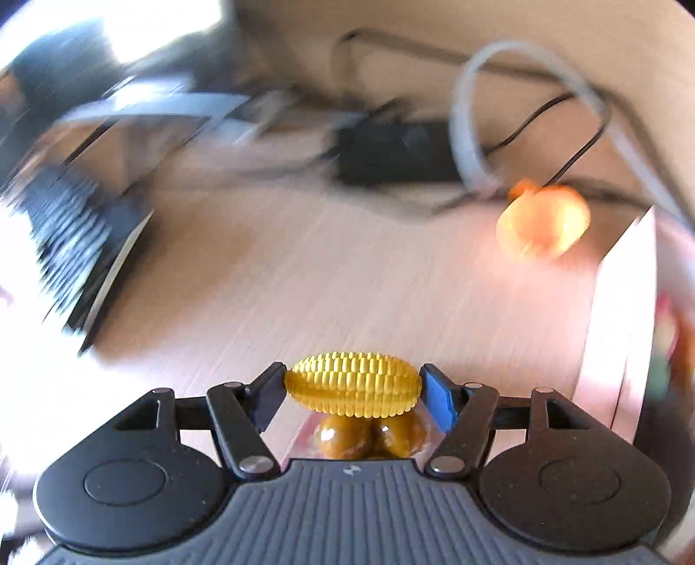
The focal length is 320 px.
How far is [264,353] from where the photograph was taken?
0.639 feet

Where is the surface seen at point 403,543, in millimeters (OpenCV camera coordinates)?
(7, 36, 36)

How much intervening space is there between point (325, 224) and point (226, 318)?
0.098m

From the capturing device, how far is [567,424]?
0.067 metres

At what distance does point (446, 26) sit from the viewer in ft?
0.674

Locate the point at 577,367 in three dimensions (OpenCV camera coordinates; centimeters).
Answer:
(14.5, 4.6, 16.6)

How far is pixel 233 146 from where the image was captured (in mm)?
294

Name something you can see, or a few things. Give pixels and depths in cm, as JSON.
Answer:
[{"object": "yellow toy corn cob", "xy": [353, 383], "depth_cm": 11.5}, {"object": "orange toy pumpkin", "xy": [543, 222], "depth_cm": 17.3}]

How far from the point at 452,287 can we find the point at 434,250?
0.098 ft

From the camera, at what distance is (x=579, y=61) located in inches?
8.08

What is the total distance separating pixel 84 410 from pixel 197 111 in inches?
9.71

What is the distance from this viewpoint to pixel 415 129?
22.4 cm

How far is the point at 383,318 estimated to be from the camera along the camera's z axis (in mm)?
197

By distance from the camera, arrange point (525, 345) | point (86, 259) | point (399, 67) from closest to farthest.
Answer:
point (525, 345), point (86, 259), point (399, 67)

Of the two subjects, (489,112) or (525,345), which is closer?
(525,345)

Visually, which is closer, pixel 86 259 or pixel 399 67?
pixel 86 259

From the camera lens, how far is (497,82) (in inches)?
8.59

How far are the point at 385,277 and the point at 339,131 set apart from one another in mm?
133
